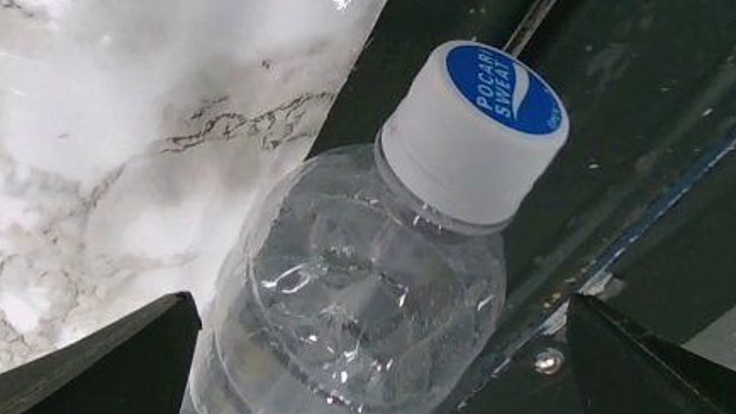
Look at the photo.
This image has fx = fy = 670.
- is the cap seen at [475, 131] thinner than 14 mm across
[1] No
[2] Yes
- [1] No
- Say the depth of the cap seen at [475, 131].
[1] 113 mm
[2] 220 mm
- [1] 113 mm
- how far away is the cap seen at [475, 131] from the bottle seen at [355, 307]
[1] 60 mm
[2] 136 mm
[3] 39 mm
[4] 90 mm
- [3] 39 mm
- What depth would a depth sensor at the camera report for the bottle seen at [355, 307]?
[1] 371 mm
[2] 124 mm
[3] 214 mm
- [2] 124 mm
